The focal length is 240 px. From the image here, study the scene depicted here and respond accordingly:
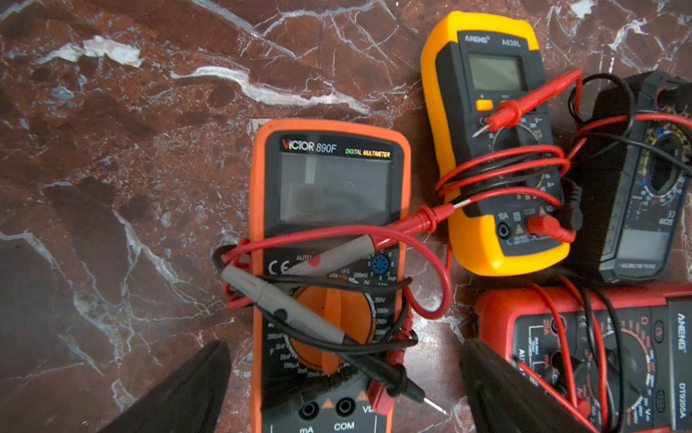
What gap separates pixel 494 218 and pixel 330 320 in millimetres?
96

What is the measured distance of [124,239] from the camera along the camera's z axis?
14.5 cm

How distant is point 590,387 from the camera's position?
13.7cm

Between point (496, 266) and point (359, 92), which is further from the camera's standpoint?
point (359, 92)

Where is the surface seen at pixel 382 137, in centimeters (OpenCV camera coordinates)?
(1.9, -3.6, 12.0)

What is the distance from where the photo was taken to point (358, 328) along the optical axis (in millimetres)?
122

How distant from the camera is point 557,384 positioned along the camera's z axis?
136 millimetres

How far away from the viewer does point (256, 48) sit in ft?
0.517

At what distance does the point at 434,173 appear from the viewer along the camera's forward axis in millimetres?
171

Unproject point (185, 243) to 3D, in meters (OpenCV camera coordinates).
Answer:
(-0.098, 0.016, 0.150)

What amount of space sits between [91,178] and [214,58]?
0.100m

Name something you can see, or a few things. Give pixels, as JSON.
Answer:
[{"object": "orange multimeter", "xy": [332, 318]}]

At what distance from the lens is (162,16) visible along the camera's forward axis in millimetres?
151

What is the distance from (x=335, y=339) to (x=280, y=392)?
43mm

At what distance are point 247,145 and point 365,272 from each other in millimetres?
105

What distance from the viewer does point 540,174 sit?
127 mm

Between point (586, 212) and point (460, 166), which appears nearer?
point (460, 166)
